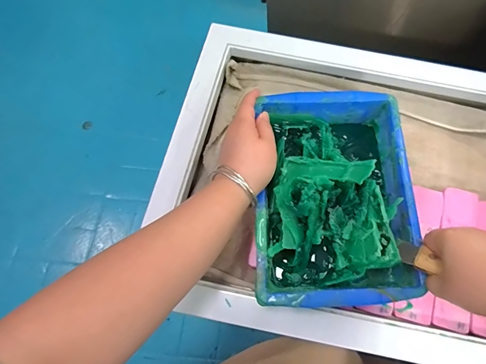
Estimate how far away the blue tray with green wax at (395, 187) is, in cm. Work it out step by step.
Endpoints: (339, 91), (339, 306)
Actual size ≈ 25.6 cm
Size in the image = 306 - 91 = 215 px
Focal length ≈ 330 px
Depth = focal length × actual size / size in the image = 330 × 25.6 / 215 = 39.3 cm
